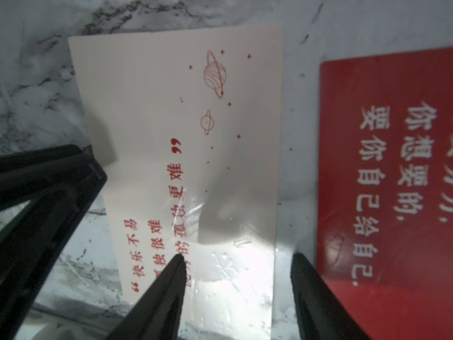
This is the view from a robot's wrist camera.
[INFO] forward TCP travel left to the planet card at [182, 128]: 26 mm
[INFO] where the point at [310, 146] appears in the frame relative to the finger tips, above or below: above
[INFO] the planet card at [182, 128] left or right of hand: left
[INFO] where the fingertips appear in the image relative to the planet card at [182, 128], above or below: below
